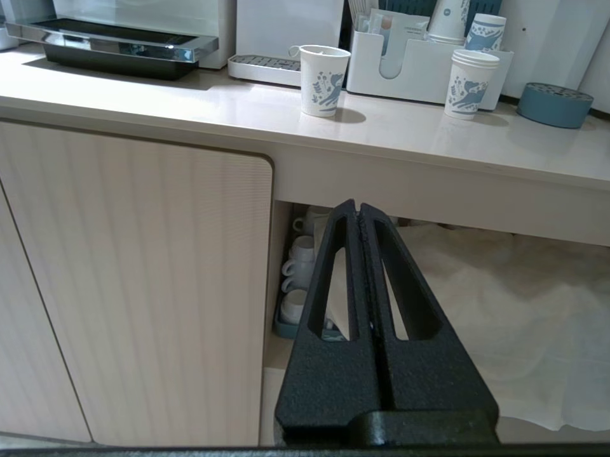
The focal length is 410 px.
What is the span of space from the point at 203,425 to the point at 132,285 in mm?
411

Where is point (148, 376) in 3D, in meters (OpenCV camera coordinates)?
(-0.319, 0.302, 0.848)

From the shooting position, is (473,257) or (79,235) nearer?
(79,235)

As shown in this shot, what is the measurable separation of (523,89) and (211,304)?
2.285 ft

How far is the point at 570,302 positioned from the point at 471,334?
19.8 centimetres

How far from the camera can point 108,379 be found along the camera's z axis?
0.868 meters

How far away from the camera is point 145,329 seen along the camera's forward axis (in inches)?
30.25

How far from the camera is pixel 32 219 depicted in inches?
25.87

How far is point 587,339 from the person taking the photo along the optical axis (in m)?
0.794

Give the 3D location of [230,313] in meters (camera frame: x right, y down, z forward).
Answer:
(-0.130, 0.148, 0.724)

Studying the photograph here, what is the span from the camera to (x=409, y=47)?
2.269 ft

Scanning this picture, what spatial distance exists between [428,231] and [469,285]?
151mm

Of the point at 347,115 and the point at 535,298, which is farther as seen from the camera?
the point at 535,298

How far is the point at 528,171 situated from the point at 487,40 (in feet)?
0.953

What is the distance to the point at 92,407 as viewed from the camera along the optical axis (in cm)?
93.1

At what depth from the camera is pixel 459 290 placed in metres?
0.800

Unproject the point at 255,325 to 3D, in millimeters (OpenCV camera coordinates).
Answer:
(-87, 171, 733)

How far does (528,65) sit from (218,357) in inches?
32.13

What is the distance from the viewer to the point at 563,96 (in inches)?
27.46

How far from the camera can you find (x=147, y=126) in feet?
1.839

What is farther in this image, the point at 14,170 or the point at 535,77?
the point at 535,77
